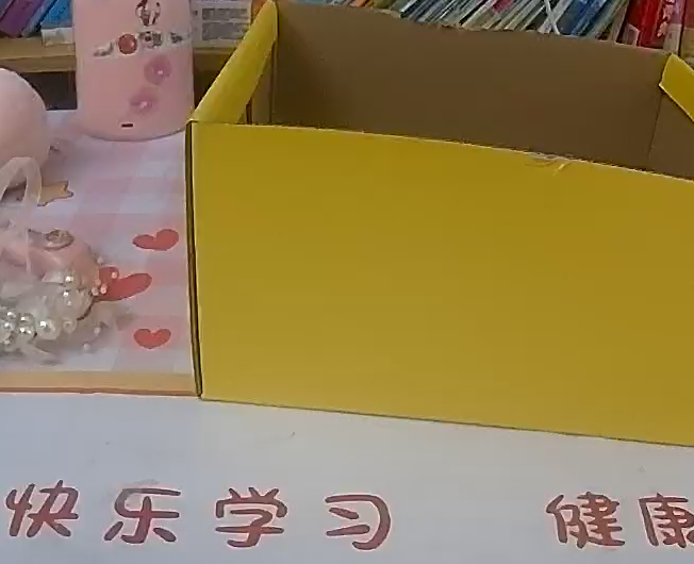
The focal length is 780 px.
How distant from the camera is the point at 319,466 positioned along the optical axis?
0.287 m

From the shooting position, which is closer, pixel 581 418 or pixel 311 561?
pixel 311 561

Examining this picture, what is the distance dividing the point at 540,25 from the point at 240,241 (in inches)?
19.46

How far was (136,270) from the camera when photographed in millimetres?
395

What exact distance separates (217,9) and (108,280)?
310 millimetres

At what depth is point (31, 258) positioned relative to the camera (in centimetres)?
37.3

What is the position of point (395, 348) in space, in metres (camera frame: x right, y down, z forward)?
(0.018, 0.024, 0.295)

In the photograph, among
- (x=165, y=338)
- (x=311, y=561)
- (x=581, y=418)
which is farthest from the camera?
(x=165, y=338)

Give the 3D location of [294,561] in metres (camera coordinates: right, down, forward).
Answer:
(-0.017, 0.091, 0.249)

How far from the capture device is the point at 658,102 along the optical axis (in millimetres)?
442

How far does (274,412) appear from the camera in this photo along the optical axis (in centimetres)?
31.0

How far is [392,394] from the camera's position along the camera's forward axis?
0.307 metres

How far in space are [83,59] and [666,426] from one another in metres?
0.430

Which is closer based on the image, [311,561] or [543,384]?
[311,561]

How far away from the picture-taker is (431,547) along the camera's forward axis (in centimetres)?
25.8

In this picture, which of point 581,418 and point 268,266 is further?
point 581,418

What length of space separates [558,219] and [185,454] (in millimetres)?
158

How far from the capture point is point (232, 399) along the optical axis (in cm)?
31.2

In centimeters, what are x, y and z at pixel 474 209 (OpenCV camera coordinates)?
(4.2, -2.5, 26.3)

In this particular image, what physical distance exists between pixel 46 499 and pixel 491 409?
17.2 centimetres

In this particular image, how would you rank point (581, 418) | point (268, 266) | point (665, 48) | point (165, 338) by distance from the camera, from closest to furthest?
point (268, 266) → point (581, 418) → point (165, 338) → point (665, 48)

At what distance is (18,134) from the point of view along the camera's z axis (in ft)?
1.457

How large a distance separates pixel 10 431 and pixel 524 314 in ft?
0.657
